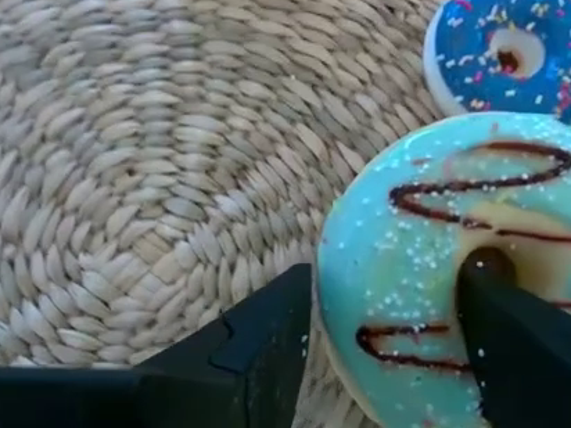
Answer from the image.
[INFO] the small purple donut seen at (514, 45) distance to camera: 11.9 centimeters
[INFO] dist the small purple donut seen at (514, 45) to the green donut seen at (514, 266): 6.5 centimeters
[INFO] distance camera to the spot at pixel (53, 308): 12.2 centimeters
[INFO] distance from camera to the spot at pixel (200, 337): 7.1 centimeters
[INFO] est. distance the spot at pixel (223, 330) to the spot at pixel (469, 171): 6.0 centimeters
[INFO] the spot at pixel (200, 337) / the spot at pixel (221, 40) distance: 9.7 centimeters
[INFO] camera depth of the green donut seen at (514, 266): 9.7 centimeters
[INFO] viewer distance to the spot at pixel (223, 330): 7.2 centimeters
